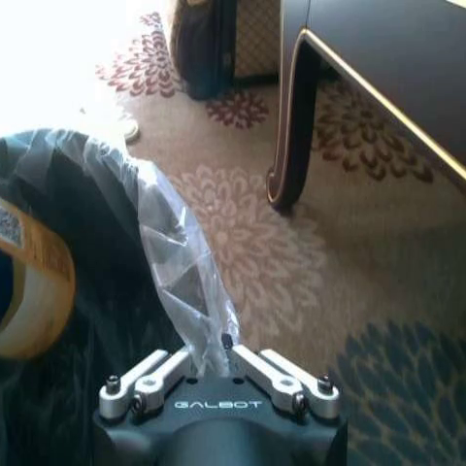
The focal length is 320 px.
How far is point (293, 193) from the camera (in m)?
0.701
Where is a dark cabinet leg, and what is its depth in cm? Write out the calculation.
Position in the image: (297, 94)
Edge pixels: (279, 121), (312, 125)
Size in the image = √((312 - 279)² + (125 - 121)²) = 33 px
Actual size ≈ 6.6 cm
Distance from the camera = focal length × actual size / size in the image = 320 × 6.6 / 33 = 64.0 cm
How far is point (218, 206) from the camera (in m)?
0.765
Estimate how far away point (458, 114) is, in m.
0.298
